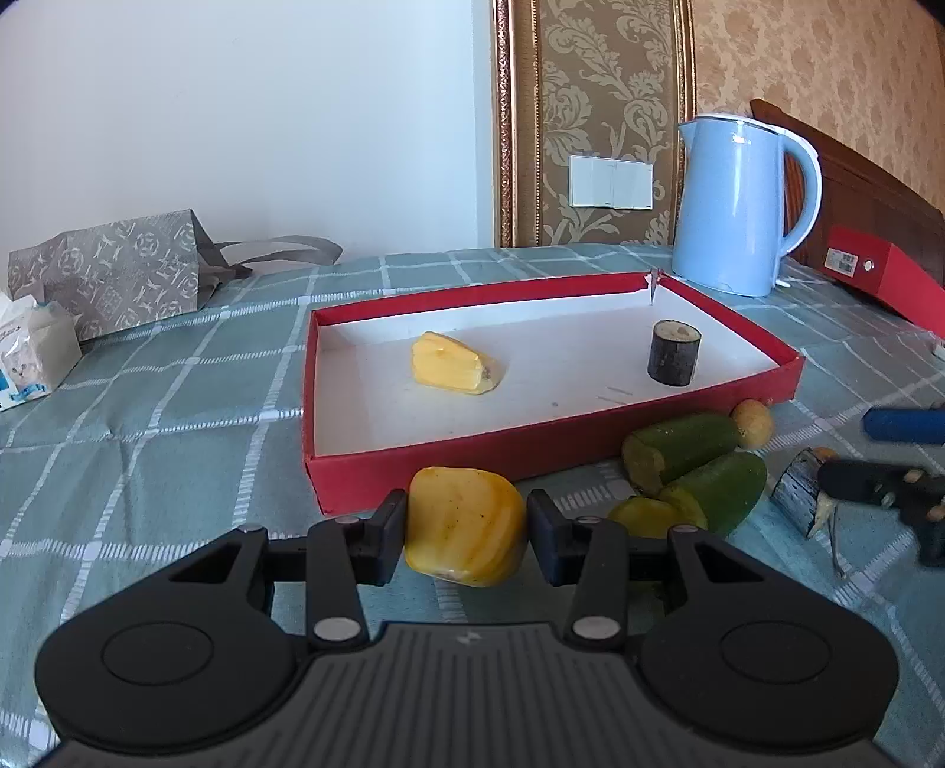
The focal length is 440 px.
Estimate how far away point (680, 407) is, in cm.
20.7
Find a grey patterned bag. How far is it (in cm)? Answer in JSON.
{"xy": [119, 270], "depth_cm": 37.1}
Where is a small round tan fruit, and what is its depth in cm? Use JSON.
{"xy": [753, 422], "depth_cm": 20.8}
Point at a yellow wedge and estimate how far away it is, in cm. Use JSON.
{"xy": [455, 372], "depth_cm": 26.1}
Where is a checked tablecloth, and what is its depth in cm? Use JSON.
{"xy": [149, 425], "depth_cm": 24.5}
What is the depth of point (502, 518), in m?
0.130
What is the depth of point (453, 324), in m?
0.352
